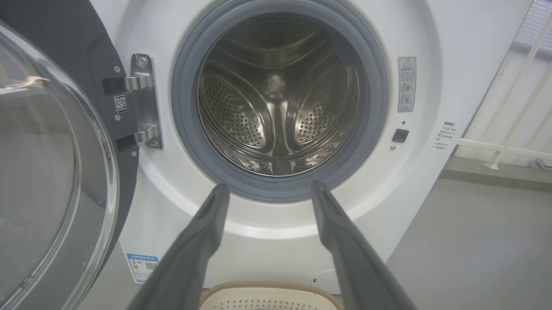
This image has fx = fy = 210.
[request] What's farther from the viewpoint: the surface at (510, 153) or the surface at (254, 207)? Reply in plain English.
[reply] The surface at (510, 153), it's more distant.
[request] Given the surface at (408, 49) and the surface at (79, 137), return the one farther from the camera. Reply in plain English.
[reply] The surface at (408, 49) is further away.
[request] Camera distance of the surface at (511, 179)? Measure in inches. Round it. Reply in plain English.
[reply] It's 51 inches away.
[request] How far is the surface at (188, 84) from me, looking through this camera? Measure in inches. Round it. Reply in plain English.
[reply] Roughly 12 inches.
